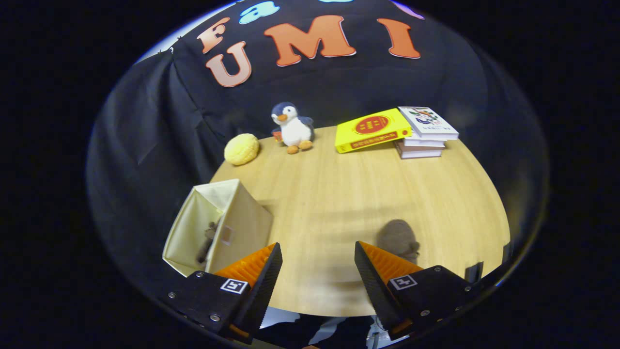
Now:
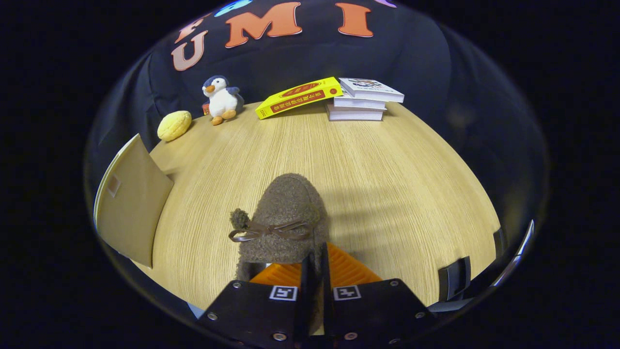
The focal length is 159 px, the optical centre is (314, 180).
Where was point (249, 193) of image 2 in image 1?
[358, 228]
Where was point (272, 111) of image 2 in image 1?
[351, 147]
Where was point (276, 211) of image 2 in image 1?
[398, 245]
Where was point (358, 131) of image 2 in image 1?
[424, 169]
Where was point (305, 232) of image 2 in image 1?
[412, 255]
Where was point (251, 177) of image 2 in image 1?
[356, 214]
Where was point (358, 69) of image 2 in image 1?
[410, 94]
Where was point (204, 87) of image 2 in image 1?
[274, 115]
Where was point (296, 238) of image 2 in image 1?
[409, 259]
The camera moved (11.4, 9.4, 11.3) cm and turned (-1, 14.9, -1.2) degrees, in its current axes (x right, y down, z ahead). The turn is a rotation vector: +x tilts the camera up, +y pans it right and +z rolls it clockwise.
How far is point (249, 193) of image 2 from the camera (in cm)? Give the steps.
Match in image 1: (358, 228)
Lens distortion: too large to triangulate
Estimated depth ≈ 24.6 cm
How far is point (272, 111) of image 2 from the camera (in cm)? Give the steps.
Match in image 1: (351, 147)
Lens distortion: too large to triangulate
Estimated depth ≈ 41.4 cm
